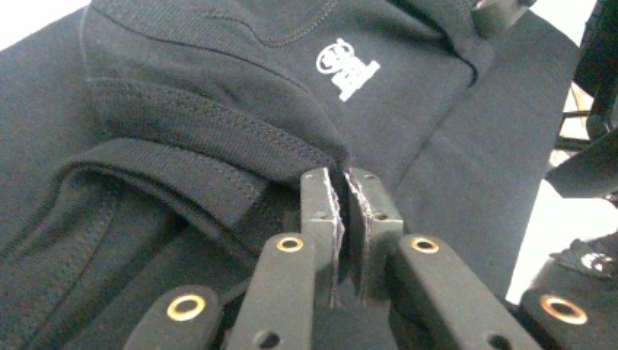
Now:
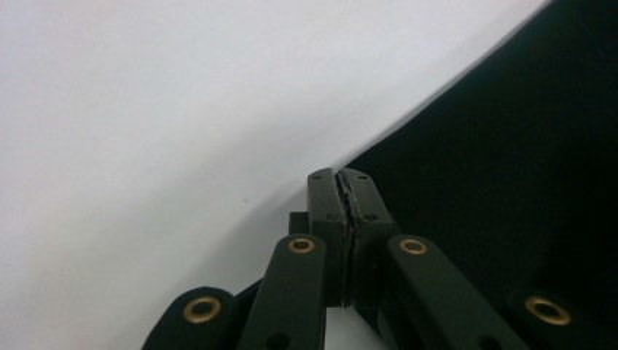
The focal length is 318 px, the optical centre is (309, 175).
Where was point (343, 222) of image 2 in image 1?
on the gripper
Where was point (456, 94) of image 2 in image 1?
[61, 36]
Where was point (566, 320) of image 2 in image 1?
on the gripper
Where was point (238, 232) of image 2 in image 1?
out of view
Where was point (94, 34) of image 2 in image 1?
out of view
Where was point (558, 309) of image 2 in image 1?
on the gripper
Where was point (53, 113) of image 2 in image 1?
out of view
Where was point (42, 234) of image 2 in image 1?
out of view
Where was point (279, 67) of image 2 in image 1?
out of view
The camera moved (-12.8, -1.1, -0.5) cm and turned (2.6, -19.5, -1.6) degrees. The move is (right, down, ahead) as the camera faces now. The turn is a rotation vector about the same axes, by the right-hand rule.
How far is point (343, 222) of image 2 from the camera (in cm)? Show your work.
In image 1: it moves with the camera, so can't triangulate
Estimated depth ≈ 8.2 cm
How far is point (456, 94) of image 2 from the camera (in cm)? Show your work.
In image 1: (61, 36)
Lens distortion: small
Without the rotation = (61, 36) rotated by (-2.6, 19.5, 1.6) degrees = (208, 70)
Shift in x = 208 - 456 = -248 px
Pixels from centre = 208 - 309 = -101 px
Depth = (focal length · move right - pixels from centre · move ahead) / shift = (318 · (-12.8) - (-101) · (-0.5)) / (-248) = (-4070.4 - 50.5) / (-248) = -4120.9 / (-248) = 16.6 cm
